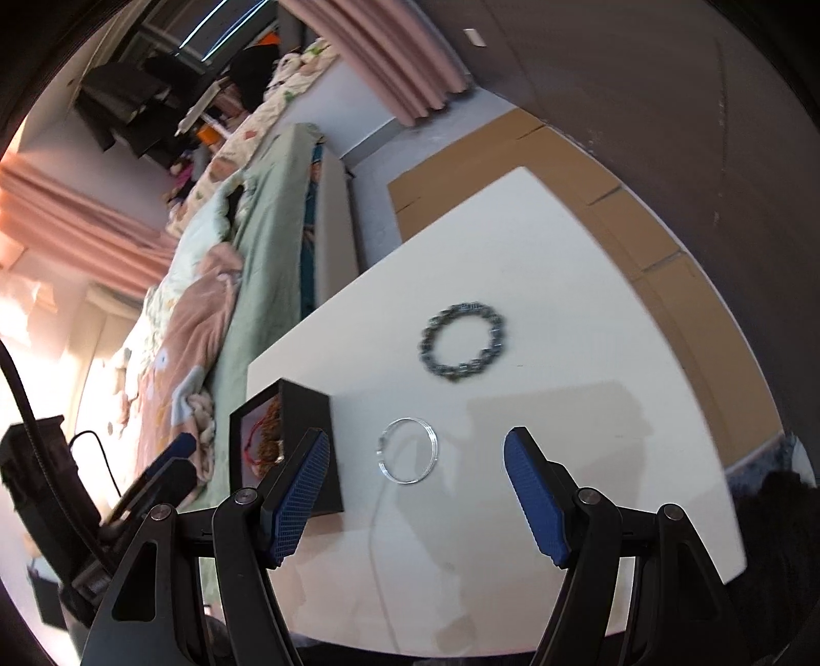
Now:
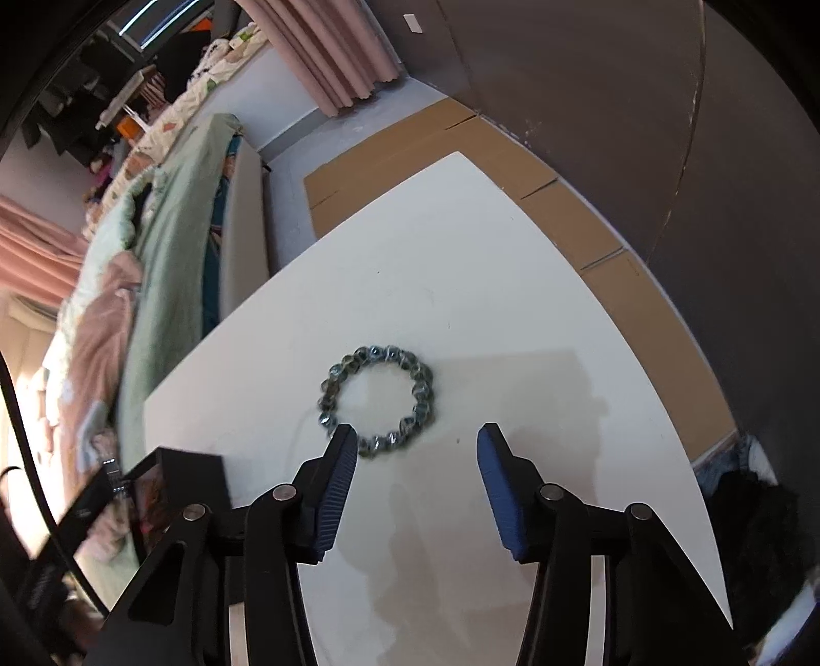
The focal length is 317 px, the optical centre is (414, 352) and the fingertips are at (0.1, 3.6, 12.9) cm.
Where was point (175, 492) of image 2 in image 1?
[289, 415]
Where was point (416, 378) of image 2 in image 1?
[492, 323]
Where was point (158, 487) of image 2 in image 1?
[277, 408]
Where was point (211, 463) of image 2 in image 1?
[321, 399]
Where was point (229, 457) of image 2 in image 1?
[335, 397]
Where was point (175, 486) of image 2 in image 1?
[290, 410]
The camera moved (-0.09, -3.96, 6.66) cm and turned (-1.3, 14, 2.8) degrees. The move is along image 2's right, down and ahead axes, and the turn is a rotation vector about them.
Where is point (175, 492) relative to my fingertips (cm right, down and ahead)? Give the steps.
In image 1: (289, 415)
Lens distortion: too large to triangulate
Depth ≈ 14.7 cm
Right of the camera ≈ -15.6 cm
Down from the camera ≈ 9.1 cm
From the fingertips = (right, down, depth) − fingertips = (-15.6, 9.1, 14.7) − (0.1, 3.6, 12.9) = (-15.7, 5.5, 1.8) cm
Between the fingers? no
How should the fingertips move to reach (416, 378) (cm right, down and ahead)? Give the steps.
In image 1: (492, 323)
Lens distortion: small
Corrected for the turn = (492, 323) rotated by (1.3, -14, -2.8) degrees = (412, 315)
Shift in y = 315 − 378 = -63 px
Pixels from centre = 315 − 352 = -37 px
Depth = (focal length × move down − pixels from centre × move ahead) / shift = (317 × (-3.96) − (-37) × 6.66) / (-63) = (-1255.32 − (-246.42)) / (-63) = -1008.9 / (-63) = 16.0 cm
Right of the camera = (x − centre x) × depth / focal length = (416 − 414) × 16.0 / 317 = 0.1 cm
Down from the camera = (y − centre y) × depth / focal length = (378 − 352) × 16.0 / 317 = 1.3 cm
From the fingertips = (right, down, depth) − fingertips = (0.1, 1.3, 16.0) − (0.1, 3.6, 12.9) = (0.0, -2.3, 3.1) cm
Between the fingers? no
